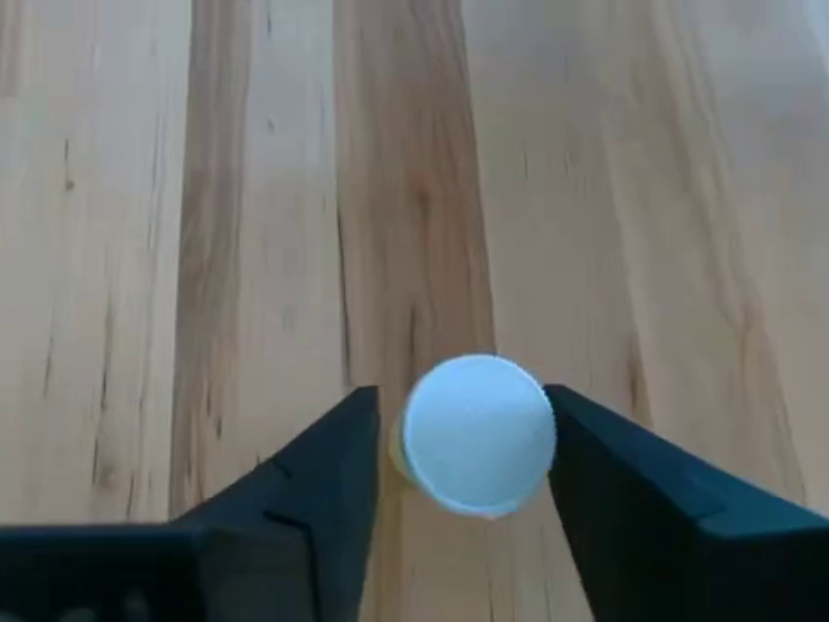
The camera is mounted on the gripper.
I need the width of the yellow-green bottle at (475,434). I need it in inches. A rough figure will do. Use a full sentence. Width-wise, the yellow-green bottle at (475,434) comes in at 1 inch.
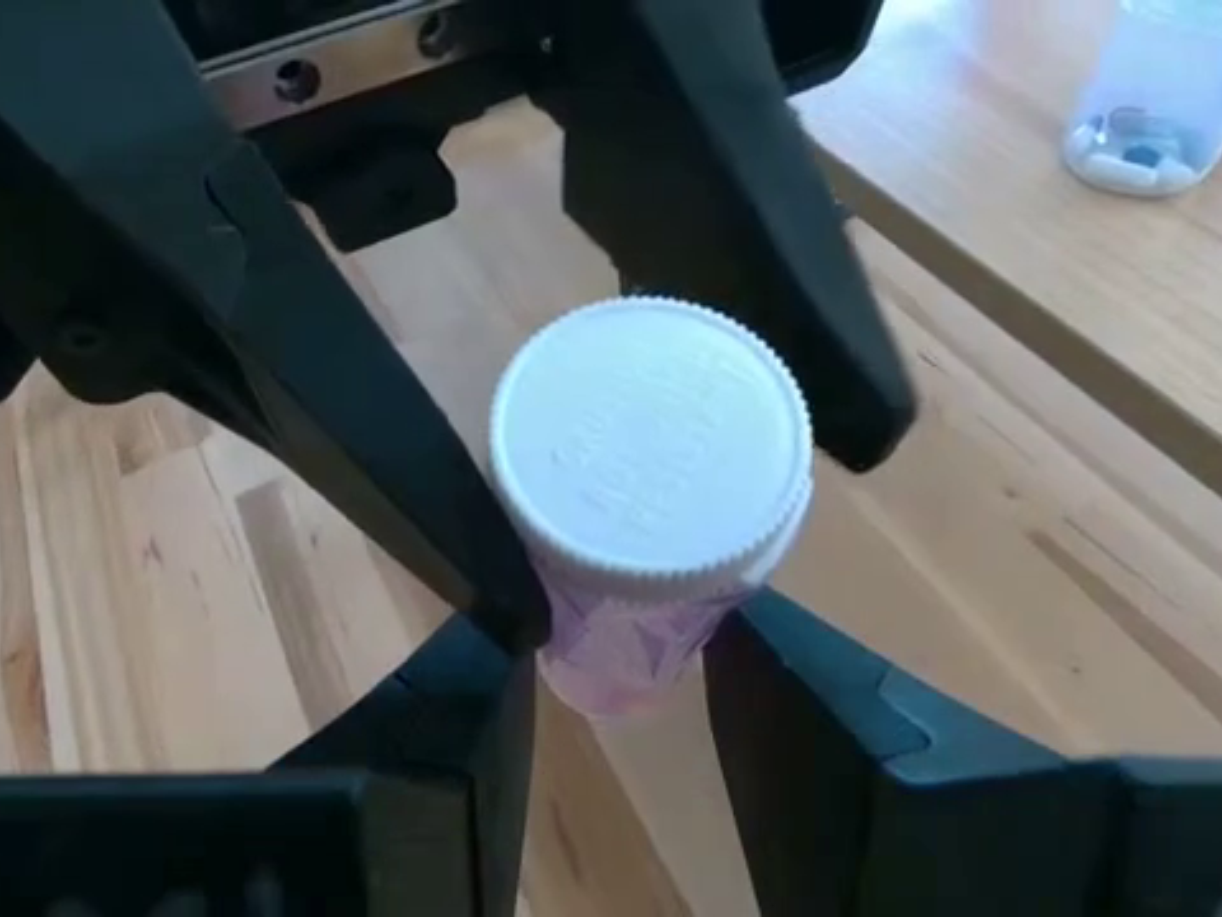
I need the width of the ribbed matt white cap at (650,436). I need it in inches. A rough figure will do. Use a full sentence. Width-wise, the ribbed matt white cap at (650,436) comes in at 1 inch.
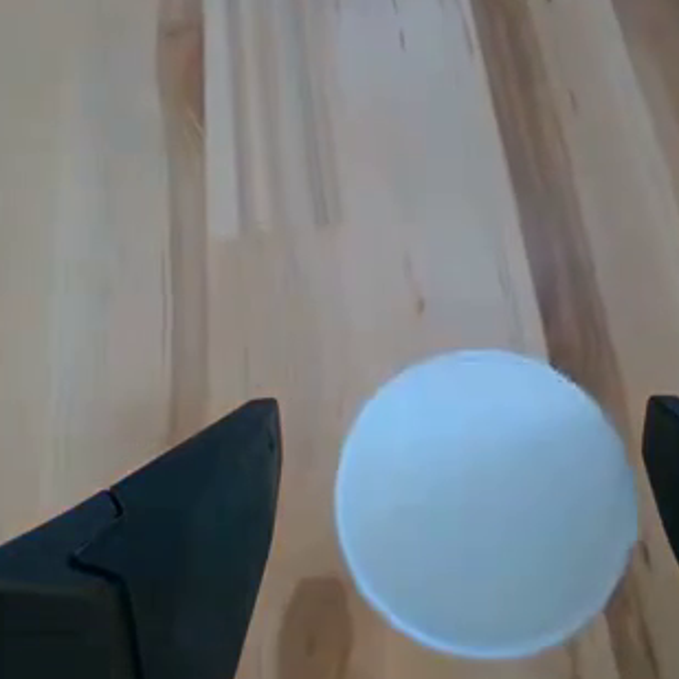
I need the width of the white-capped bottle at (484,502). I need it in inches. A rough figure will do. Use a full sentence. Width-wise, the white-capped bottle at (484,502) comes in at 2 inches.
